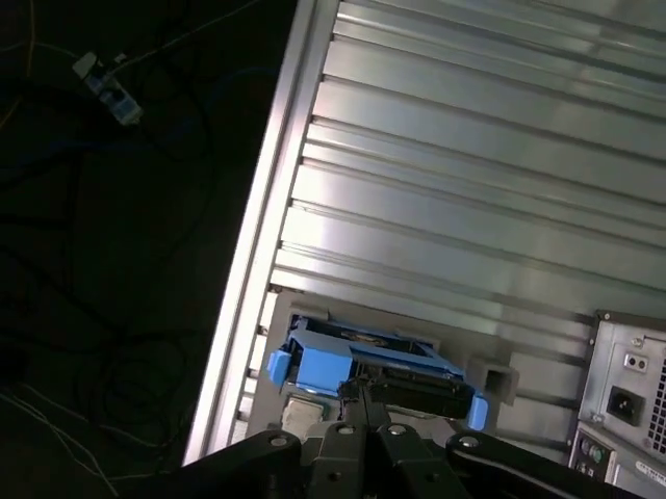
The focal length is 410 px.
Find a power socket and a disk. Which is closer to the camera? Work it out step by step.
Power socket: at (624, 400), depth: about 33.5 cm
Disk: at (425, 391), depth: about 21.9 cm
Compare the depths: 21.9 < 33.5
Closer to the camera: disk
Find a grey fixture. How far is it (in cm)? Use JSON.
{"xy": [500, 378], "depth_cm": 34.4}
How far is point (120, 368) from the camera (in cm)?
118.2
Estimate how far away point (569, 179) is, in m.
0.38
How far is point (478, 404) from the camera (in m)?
0.21
